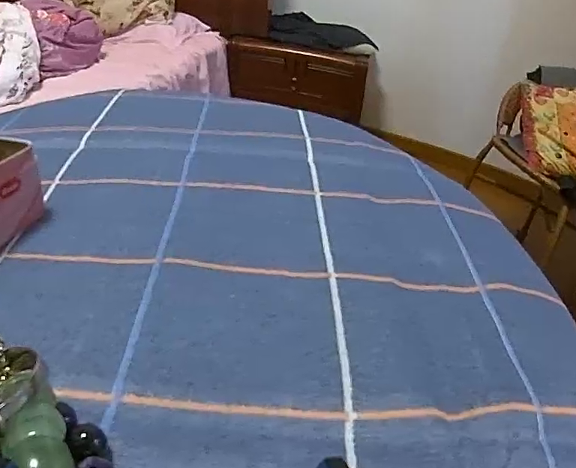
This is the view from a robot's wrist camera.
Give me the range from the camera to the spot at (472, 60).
Looks like 188.1 cm.
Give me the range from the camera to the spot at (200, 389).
Looks like 16.8 cm.
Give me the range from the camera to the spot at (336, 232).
Looks like 27.8 cm.
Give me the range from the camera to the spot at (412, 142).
Looks like 212.9 cm.
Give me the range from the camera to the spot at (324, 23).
Looks like 192.4 cm.
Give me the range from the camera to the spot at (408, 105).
Looks like 205.1 cm.
